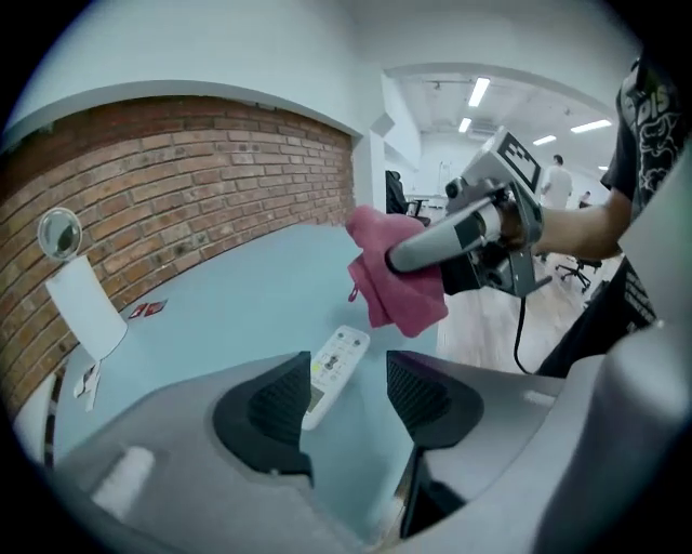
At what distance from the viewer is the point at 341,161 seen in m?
1.227

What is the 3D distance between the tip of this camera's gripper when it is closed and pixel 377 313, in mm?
46

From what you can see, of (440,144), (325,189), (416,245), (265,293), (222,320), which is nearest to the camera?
(416,245)

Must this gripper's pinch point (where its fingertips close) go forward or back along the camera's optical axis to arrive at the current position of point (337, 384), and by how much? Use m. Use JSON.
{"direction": "forward", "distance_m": 0.042}

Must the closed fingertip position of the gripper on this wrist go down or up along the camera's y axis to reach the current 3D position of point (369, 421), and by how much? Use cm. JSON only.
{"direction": "down", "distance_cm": 9.3}

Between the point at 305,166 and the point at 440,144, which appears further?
the point at 440,144

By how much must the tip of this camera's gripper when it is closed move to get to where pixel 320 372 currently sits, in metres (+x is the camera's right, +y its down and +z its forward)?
(-0.038, 0.058, 0.052)

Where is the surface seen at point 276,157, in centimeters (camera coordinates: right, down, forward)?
(-38.3, -61.2, 72.1)

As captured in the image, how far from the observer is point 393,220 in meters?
0.145

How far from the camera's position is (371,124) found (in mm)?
1152

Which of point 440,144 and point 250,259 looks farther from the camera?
point 440,144

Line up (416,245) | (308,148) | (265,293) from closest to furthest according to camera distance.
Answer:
1. (416,245)
2. (265,293)
3. (308,148)

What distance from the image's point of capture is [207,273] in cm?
44.2

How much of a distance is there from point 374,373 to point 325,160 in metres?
1.317

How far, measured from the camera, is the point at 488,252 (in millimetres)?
143

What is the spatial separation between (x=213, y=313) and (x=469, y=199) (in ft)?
1.485

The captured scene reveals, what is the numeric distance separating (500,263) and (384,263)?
0.117m

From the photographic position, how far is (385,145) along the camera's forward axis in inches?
70.66

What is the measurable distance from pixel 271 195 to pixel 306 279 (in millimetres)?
649

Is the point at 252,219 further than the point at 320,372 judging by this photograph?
Yes

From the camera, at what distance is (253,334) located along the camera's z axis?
0.753 ft

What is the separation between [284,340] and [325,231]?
0.608m

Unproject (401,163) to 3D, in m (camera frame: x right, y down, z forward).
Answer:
(1.068, -2.172, 2.828)

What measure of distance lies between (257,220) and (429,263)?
2.719ft

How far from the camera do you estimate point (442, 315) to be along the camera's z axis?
0.432ft

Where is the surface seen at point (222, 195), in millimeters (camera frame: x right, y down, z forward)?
(-525, -321, 542)

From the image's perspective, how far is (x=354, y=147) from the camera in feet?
4.320
